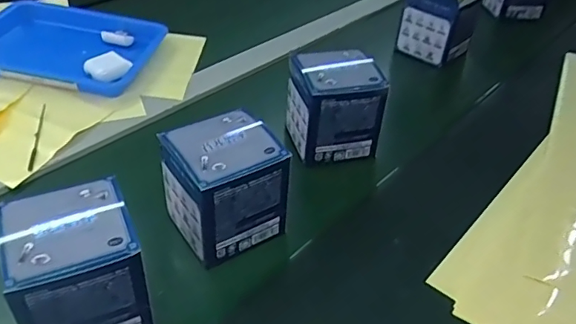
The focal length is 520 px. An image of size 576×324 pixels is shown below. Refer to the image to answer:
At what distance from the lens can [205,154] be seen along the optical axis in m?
0.402

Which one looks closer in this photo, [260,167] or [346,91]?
[260,167]

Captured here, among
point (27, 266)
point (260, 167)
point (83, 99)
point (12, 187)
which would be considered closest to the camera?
point (27, 266)

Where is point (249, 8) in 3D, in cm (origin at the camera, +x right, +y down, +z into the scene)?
(-5.9, -23.5, 79.3)

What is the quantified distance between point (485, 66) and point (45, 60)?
1.974 ft

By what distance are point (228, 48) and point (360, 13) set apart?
0.196 meters

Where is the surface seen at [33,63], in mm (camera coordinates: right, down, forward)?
(-308, -119, 627)

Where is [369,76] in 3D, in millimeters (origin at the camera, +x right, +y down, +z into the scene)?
(80, -84, 507)

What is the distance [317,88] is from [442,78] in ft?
0.987

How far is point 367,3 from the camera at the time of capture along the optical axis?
0.731 metres

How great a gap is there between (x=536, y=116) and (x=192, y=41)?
0.460 meters

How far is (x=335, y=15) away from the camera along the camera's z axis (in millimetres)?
748

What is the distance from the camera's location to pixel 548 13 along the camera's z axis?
794mm

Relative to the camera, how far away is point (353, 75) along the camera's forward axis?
0.503 m

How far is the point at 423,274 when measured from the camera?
1.426 ft

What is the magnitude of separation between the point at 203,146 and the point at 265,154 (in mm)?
49

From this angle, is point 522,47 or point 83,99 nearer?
point 83,99

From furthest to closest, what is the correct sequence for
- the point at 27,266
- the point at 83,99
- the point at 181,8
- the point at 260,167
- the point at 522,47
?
the point at 181,8 > the point at 522,47 > the point at 83,99 > the point at 260,167 > the point at 27,266

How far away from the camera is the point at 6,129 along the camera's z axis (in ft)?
1.746

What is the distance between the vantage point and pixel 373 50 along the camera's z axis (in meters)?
0.759

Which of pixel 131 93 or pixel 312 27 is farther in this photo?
pixel 312 27

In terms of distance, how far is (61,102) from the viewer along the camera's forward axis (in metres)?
0.577

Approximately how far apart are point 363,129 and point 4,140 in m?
0.363
